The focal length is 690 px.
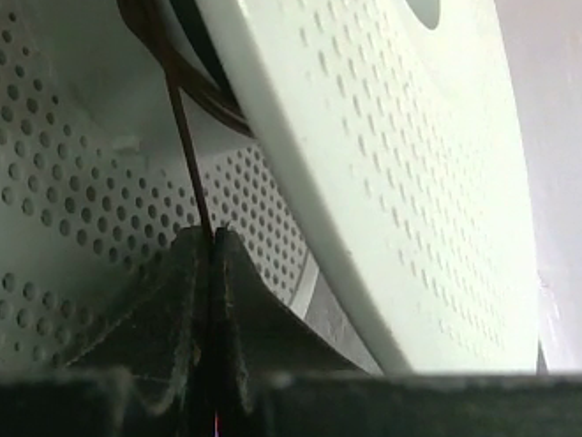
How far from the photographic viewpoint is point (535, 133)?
18.01 inches

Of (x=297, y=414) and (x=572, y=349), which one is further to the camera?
(x=572, y=349)

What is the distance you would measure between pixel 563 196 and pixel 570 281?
0.060 meters

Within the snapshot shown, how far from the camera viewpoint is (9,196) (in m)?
0.114

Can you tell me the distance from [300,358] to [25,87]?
0.237 ft

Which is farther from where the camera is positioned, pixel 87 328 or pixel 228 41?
pixel 87 328

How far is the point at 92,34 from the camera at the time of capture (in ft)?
0.407

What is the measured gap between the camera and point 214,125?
134mm

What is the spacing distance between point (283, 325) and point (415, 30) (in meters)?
0.054

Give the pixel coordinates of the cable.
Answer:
(186, 138)

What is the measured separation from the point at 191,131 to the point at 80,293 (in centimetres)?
3.8

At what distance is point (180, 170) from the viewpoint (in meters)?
0.159

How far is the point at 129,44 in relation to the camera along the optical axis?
0.411 feet

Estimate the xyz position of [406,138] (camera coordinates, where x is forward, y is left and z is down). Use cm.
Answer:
(9.2, -1.5, -1.1)

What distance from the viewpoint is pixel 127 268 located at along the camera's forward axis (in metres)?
0.139

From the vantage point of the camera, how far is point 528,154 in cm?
46.5

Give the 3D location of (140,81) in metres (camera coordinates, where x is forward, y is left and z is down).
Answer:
(0.131, 0.029, -0.027)
